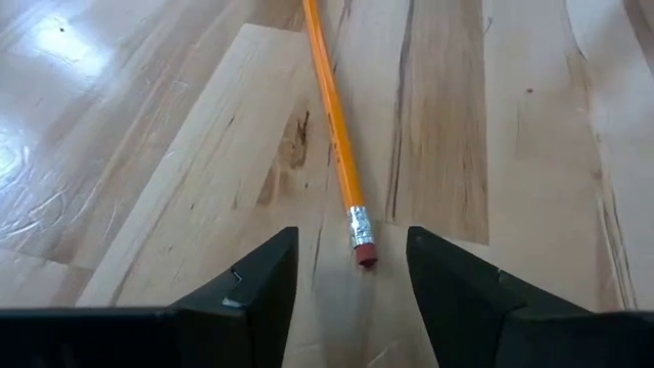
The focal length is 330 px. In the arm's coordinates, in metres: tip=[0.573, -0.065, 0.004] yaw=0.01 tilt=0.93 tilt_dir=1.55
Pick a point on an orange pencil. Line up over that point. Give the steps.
Orange pencil: at (332, 112)
Going straight down, the gripper lands at: (356, 254)
Offset right in the picture ~ -0.007 m
Offset up in the picture ~ 0.065 m
Picture right, in the arm's axes = (cos(yaw), sin(yaw)) = (cos(0.01), sin(0.01)) = (1.000, 0.010)
Picture up, in the arm's axes = (-sin(yaw), cos(yaw)) = (-0.010, 1.000)
Move = offset right * picture right + offset up * picture up = -0.007 * (1.000, 0.010) + 0.065 * (-0.010, 1.000) = (-0.008, 0.065) m
Goal = tip + move = (0.573, -0.065) + (-0.008, 0.065) = (0.565, 0.000) m
Distance to move = sqrt((-0.008)**2 + 0.065**2) = 0.065 m
Lined up before moving (within 0.02 m)? 0.065 >= 0.02, so no
